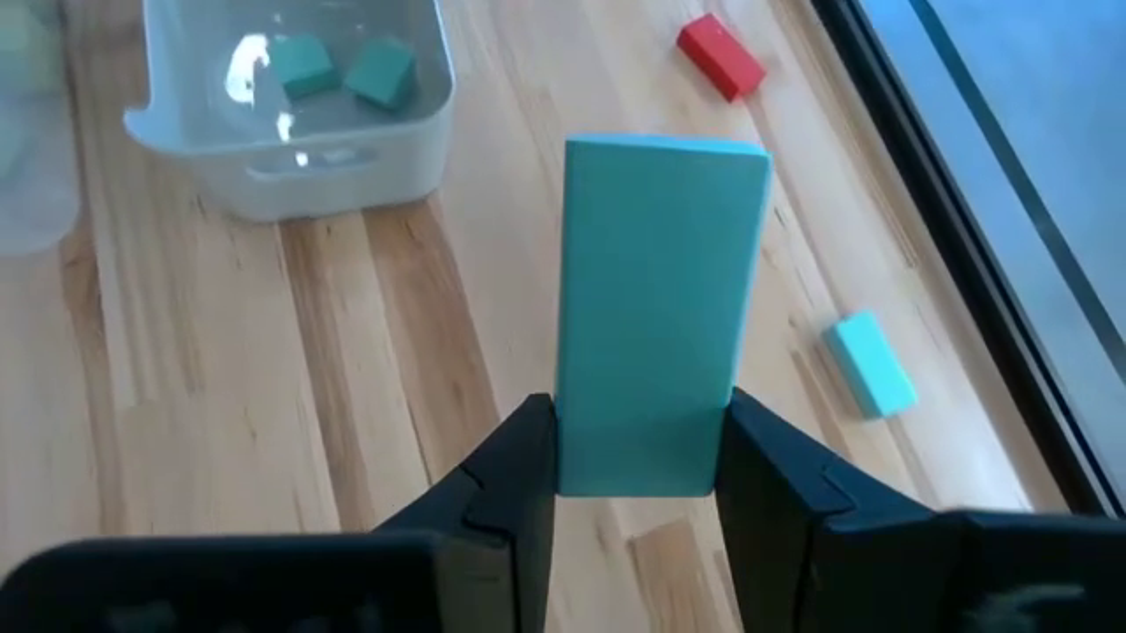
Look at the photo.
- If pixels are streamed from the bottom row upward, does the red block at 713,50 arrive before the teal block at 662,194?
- no
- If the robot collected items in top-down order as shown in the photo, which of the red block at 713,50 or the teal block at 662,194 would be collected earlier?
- the red block
